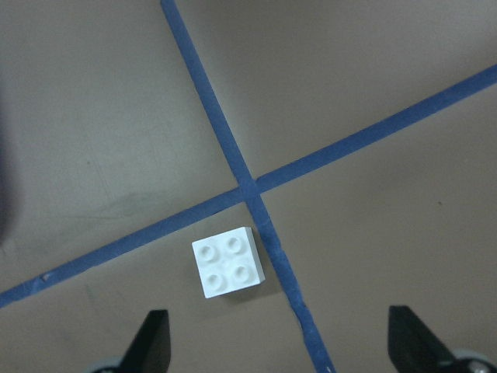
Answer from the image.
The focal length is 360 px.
Does the width of the block exceed 0.7 in? Answer yes or no. Yes.
